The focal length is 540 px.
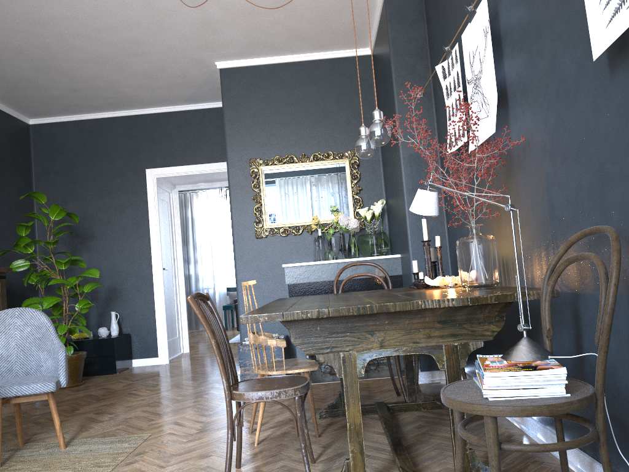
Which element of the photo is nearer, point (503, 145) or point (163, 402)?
point (503, 145)

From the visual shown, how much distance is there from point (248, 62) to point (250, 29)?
639 millimetres

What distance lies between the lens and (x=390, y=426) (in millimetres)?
2743

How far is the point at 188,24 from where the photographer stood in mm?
4479

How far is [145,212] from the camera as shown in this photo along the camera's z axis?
6.40 m

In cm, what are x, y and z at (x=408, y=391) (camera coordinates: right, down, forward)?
(56, 87, 325)

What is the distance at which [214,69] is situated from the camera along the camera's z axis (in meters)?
5.45

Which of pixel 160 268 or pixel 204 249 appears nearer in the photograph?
pixel 160 268

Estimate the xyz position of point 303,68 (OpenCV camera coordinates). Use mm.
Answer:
(-111, -1714, 5303)

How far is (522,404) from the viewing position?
4.79 feet

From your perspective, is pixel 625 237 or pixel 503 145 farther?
pixel 503 145

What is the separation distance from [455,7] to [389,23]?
918 mm

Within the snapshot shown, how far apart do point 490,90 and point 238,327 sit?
6.13 meters

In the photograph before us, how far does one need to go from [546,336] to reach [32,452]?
2766 millimetres

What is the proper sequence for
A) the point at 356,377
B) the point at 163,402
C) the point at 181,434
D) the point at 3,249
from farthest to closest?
the point at 3,249, the point at 163,402, the point at 181,434, the point at 356,377

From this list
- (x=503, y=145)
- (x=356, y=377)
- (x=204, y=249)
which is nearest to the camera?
(x=356, y=377)

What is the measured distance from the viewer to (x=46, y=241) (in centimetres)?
523

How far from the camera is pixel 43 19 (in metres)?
4.21

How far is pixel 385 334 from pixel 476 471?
1.99 ft

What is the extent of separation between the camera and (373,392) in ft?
12.6

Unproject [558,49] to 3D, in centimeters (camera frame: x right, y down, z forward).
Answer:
(91, -73, 203)

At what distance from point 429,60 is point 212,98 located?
298cm

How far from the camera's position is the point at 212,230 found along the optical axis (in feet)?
35.9
